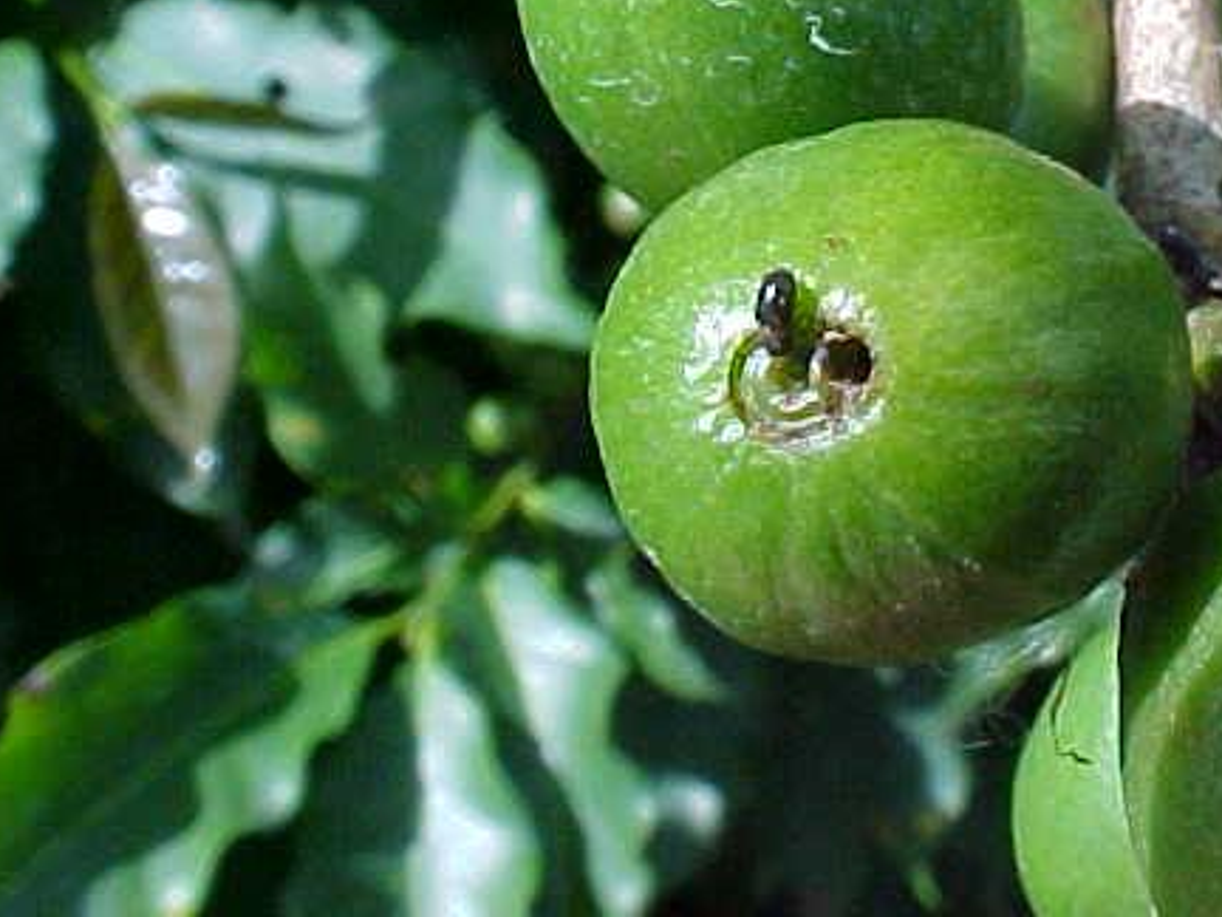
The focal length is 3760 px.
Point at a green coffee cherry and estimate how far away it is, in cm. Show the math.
Position in the image: (889, 391)
Edge pixels: (595, 431), (1183, 346)
Size in pixels = √((1183 − 595)² + (431 − 346)²) = 594 px
Physical size ≈ 1.4 cm
Depth = focal length × physical size / size in pixels = 3760 × 1.4 / 594 = 8.9 cm
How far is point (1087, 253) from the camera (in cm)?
8.6
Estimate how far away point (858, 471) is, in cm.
8.4
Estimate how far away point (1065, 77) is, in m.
0.10
